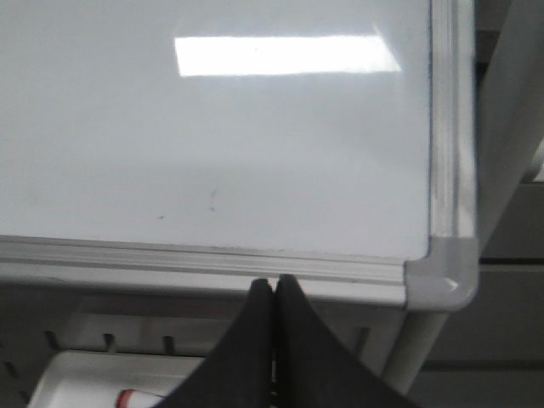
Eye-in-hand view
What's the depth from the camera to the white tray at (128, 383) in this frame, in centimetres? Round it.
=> About 31 centimetres.
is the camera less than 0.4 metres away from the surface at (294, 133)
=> yes
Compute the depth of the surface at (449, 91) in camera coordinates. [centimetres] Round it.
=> Roughly 19 centimetres from the viewpoint.
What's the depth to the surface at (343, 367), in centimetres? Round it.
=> 7 centimetres, roughly.
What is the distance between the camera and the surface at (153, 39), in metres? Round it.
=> About 0.20 metres from the camera.
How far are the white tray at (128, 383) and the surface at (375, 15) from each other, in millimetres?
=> I get 292 millimetres.
